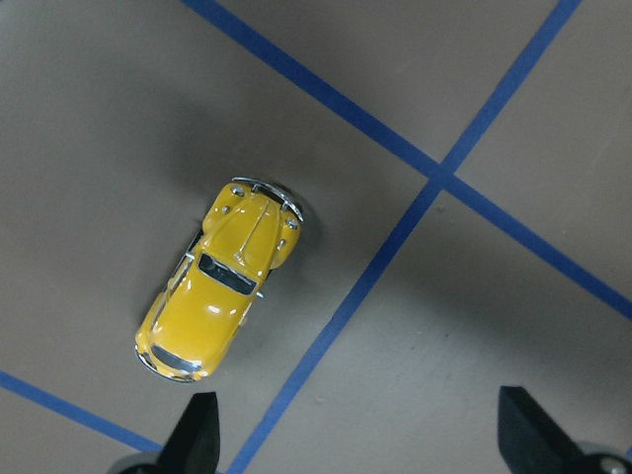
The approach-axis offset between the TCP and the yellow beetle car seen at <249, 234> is 0.079 m.
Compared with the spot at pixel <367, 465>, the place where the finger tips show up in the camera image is higher.
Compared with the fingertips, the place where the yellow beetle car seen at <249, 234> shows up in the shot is higher.
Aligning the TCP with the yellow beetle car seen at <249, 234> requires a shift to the left.
